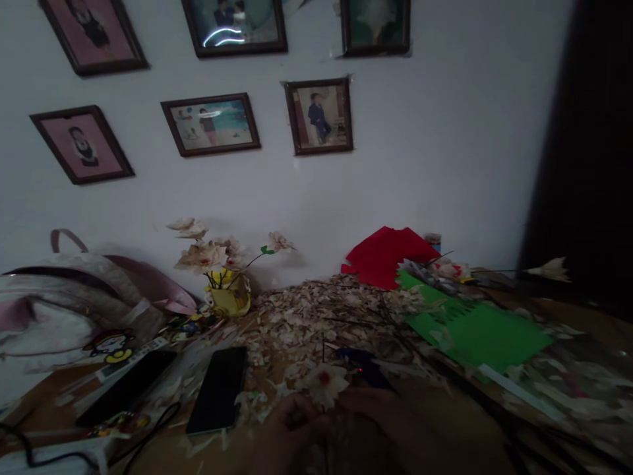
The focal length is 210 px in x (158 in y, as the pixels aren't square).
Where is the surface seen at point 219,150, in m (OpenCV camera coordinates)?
(-0.246, -0.295, 0.500)

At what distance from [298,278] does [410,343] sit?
360mm

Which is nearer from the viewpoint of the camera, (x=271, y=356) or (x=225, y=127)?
(x=271, y=356)

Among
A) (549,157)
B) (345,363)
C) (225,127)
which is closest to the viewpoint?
(345,363)

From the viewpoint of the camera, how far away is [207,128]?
1.558ft

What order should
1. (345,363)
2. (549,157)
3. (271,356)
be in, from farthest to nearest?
(549,157) > (271,356) > (345,363)

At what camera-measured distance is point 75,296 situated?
1.162ft

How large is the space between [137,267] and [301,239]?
0.492 m

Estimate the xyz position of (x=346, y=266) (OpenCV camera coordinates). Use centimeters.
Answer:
(8.8, 11.6, 63.9)

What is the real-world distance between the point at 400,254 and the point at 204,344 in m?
0.624

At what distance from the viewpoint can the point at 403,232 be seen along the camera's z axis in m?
0.669

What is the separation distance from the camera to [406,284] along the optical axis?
24.28 inches

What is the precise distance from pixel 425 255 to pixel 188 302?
0.767 m

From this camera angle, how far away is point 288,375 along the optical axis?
374mm

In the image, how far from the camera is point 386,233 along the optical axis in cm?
66.3

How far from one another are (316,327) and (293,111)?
68.5 centimetres

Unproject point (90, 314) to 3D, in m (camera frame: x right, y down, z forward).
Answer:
(-0.433, 0.197, 0.363)

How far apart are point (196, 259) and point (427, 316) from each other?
1.679 ft

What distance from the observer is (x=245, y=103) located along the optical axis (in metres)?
0.468

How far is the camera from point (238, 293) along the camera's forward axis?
0.543 m

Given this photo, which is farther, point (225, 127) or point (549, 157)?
point (549, 157)

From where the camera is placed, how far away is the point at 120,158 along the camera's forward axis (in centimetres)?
46.7

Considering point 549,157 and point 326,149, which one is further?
point 549,157
